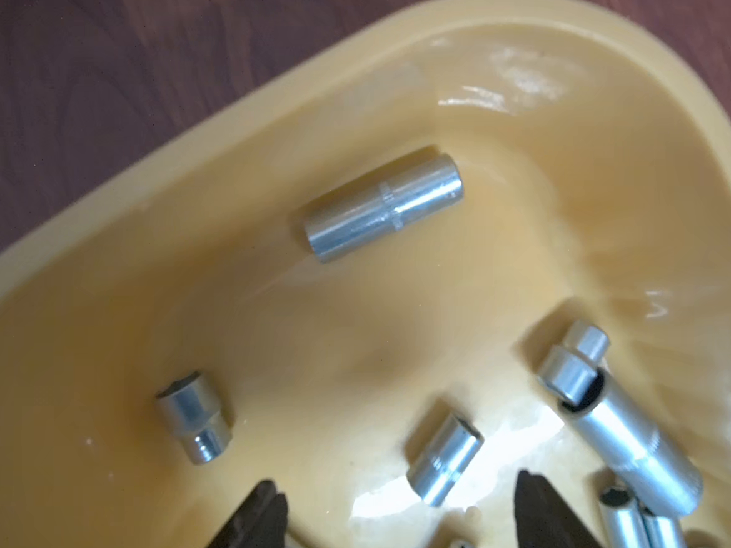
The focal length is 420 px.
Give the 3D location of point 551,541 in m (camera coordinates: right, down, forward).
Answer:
(0.033, 0.045, 0.075)

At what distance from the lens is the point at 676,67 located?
74 mm

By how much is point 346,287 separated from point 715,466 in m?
0.129

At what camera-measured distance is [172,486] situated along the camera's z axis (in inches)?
5.36

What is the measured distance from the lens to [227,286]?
0.451ft

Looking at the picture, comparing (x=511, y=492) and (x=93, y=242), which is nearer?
(x=93, y=242)

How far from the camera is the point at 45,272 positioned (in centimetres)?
7.8

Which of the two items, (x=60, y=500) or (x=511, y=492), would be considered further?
(x=511, y=492)

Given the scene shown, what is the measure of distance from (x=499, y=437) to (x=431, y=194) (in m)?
0.082

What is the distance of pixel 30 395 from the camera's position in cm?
9.8

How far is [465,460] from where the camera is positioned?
13.4cm

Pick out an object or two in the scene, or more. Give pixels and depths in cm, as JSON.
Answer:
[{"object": "short silver metal socket", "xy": [446, 458], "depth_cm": 13.3}]

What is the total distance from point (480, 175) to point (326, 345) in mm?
73

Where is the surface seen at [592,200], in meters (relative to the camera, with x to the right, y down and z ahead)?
(0.068, -0.020, 0.118)

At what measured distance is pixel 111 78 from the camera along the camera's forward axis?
138 millimetres

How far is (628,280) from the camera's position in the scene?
0.395 feet

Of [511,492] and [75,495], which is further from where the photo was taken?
[511,492]

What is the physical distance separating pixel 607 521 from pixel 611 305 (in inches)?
2.76
